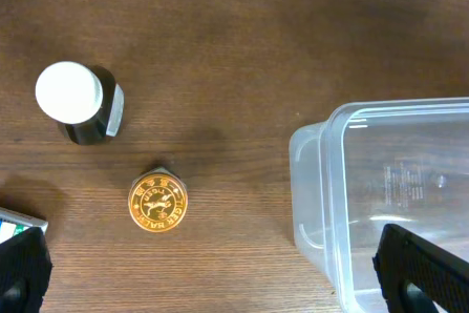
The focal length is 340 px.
Suppose the robot wants the dark bottle located at <79, 94> to leave its view as fast as possible. Should it rotate the camera left or right?
A: right
B: left
=> A
If the container located at <402, 162> gets towed away from the middle of the image, which side goes first, right or left?
A: right
B: left
=> A
